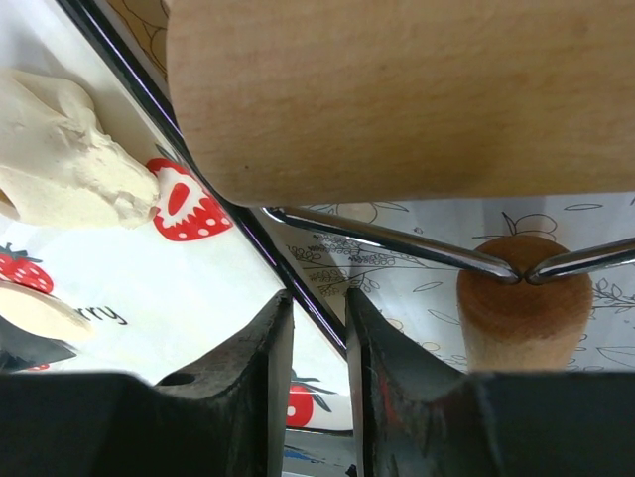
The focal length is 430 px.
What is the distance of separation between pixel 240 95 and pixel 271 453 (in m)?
0.065

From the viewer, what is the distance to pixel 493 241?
4.11 inches

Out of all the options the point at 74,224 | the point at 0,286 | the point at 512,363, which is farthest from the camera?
the point at 0,286

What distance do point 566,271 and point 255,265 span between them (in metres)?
0.095

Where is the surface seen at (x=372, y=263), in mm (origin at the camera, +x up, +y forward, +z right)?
(-8, 137, 18)

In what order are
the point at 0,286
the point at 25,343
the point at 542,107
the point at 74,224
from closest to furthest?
the point at 542,107 → the point at 74,224 → the point at 0,286 → the point at 25,343

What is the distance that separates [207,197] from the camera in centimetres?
12.7

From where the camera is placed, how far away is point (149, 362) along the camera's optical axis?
25.1 centimetres

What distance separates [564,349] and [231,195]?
7.8 centimetres

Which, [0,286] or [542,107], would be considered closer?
[542,107]

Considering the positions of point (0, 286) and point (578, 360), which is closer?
point (578, 360)

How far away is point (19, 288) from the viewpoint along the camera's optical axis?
0.209 m

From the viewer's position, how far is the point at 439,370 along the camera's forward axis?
77mm

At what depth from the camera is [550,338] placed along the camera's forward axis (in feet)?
0.292

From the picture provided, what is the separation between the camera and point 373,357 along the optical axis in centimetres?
8.6

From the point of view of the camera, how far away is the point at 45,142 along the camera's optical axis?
10.1cm

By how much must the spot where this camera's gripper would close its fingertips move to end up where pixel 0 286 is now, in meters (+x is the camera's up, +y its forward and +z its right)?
(-0.004, 0.062, -0.157)

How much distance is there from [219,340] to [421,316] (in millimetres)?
100

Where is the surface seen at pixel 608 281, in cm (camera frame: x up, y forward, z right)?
(-1.2, 11.8, 8.2)

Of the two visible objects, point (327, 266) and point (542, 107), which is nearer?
point (542, 107)

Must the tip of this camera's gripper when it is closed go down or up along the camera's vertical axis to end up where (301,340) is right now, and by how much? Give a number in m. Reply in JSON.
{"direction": "down", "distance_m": 0.024}

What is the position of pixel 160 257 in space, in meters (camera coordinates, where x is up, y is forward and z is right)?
(-0.007, 0.160, -0.058)

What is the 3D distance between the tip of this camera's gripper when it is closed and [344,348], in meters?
0.021

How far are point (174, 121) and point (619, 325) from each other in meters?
0.141

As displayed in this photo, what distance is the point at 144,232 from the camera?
149 millimetres

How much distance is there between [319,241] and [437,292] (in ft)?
0.140

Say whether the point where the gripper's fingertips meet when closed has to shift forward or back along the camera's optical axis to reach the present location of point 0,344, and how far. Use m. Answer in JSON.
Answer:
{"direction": "forward", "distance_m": 0.132}
